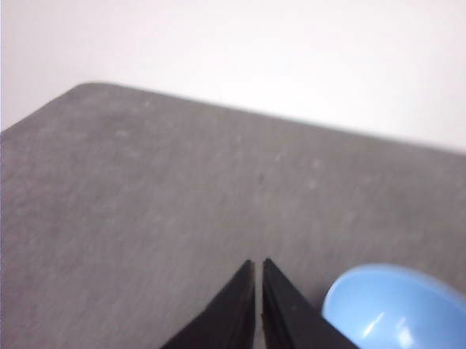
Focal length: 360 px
Tell me the gap between the fingertips and the blue bowl at 415,318.
240 mm
